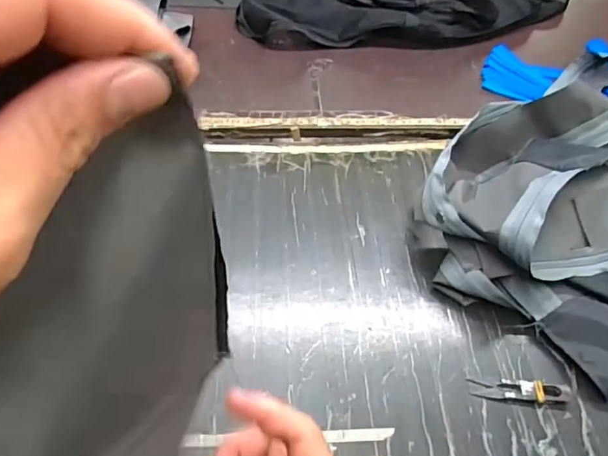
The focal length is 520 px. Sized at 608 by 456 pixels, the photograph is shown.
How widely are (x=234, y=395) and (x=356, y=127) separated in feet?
2.014

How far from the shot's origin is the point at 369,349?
0.590m

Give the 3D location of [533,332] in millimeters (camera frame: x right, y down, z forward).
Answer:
(264, 120, 608)

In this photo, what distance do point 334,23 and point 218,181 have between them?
1.479ft

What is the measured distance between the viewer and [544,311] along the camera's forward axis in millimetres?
605

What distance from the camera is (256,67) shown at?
3.095 ft

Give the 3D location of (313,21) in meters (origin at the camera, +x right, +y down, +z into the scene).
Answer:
(0.018, -0.405, 1.012)

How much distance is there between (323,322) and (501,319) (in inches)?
8.36

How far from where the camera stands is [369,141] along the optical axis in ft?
2.798

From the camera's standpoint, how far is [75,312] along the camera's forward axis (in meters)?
0.174

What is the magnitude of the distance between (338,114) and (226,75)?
8.64 inches

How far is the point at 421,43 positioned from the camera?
994 millimetres

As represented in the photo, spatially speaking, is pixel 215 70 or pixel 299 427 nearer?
pixel 299 427

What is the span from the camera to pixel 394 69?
37.96 inches

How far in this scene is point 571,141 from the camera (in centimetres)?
70.5

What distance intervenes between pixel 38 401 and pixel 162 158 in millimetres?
98

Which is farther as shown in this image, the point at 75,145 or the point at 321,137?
the point at 321,137

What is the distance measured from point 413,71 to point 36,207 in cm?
92.4

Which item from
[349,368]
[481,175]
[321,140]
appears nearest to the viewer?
[349,368]

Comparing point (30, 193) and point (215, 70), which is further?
point (215, 70)

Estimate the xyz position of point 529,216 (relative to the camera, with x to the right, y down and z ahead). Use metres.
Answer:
(0.248, -0.012, 0.581)

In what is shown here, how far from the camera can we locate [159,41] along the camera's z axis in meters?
0.141

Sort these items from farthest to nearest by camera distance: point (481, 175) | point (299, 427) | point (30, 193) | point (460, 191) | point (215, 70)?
1. point (215, 70)
2. point (481, 175)
3. point (460, 191)
4. point (299, 427)
5. point (30, 193)
